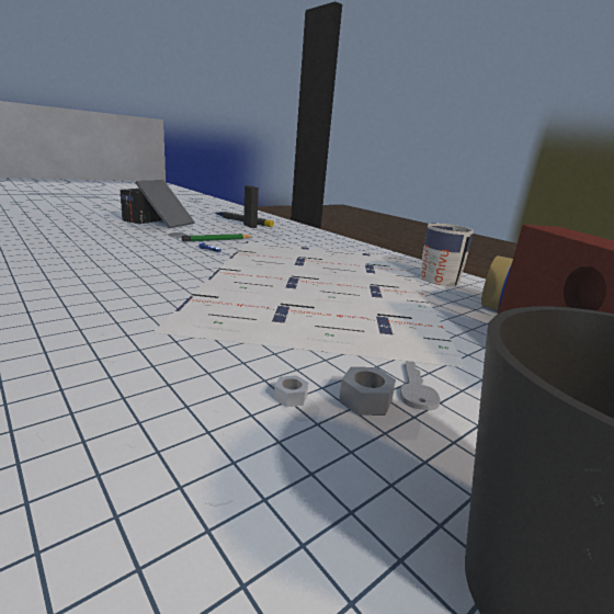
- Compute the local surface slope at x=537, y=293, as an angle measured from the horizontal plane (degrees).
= 90
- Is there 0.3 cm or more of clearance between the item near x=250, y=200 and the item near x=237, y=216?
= yes
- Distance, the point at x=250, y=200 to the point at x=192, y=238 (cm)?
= 14.4
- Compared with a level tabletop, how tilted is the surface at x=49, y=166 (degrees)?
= 90
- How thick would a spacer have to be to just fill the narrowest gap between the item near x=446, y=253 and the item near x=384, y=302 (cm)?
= 0.7
